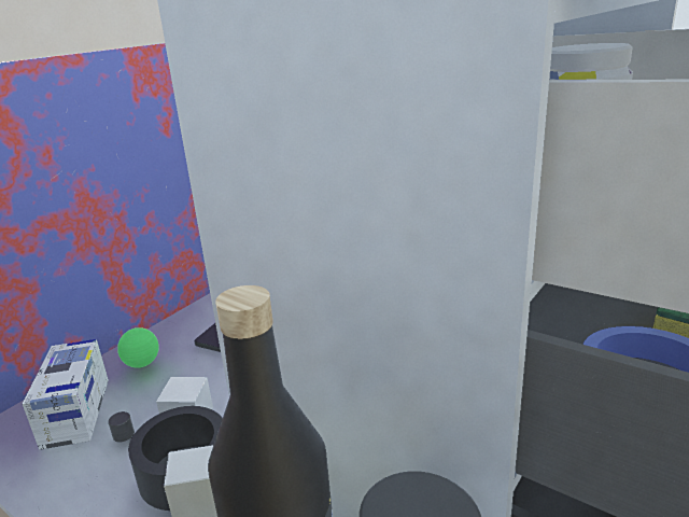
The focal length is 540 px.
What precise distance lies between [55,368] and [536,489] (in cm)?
56.0

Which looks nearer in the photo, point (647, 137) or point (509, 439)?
point (647, 137)

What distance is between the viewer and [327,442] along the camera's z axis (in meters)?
0.449

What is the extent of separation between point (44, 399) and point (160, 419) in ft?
0.461

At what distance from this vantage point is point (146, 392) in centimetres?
71.2

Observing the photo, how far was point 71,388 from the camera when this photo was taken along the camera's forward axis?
0.613 m

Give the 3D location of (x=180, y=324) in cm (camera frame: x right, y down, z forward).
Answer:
(-27.0, 10.9, 87.2)

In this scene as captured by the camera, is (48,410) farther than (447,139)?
Yes

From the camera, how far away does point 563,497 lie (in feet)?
1.705

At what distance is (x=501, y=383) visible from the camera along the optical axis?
1.070ft

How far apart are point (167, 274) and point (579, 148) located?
0.808 metres

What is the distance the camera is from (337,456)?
1.469 ft

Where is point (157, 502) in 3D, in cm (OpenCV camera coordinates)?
(-18.8, 24.5, 53.3)

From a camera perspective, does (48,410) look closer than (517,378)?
No

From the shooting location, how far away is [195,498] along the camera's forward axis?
0.454m

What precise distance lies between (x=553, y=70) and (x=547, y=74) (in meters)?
0.200

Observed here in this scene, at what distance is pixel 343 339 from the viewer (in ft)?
1.284

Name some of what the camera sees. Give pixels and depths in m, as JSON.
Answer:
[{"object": "bottle", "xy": [263, 424], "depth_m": 0.310}, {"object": "cylinder", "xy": [121, 427], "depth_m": 0.619}, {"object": "box", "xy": [67, 394], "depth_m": 0.602}, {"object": "ball", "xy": [138, 347], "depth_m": 0.736}]
